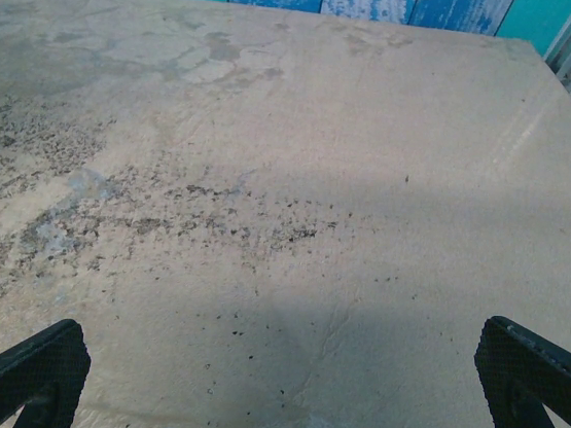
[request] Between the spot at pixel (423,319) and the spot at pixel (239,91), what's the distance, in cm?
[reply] 20.2
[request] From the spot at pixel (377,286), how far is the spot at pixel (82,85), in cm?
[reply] 24.0
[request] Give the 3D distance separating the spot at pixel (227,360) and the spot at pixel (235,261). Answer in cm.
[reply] 5.0
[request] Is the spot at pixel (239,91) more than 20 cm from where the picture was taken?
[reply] Yes
